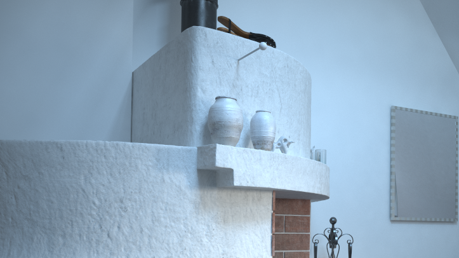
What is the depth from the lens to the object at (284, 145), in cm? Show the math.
Edges: (272, 150), (293, 141)
Actual span across the view ≈ 14.6 cm
Span in pixels = √((293 − 272)² + (150 − 141)²) = 23 px
Focal length ≈ 560 px
Distance = focal length × actual span / span in pixels = 560 × 14.6 / 23 = 355.5 cm
